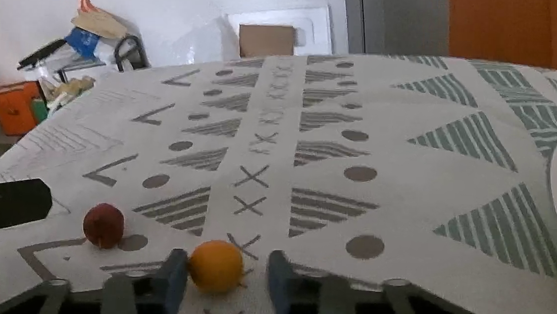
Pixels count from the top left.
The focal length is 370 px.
If a line-scan sensor read this frame column by column starting from the left edge, which would it capture first, the small orange at (214,262) or the red fruit at (104,221)?
Answer:
The red fruit.
If this photo were mirrored by mistake, on which side of the small orange at (214,262) would the red fruit at (104,221) appear, right or left?
Answer:
Right.
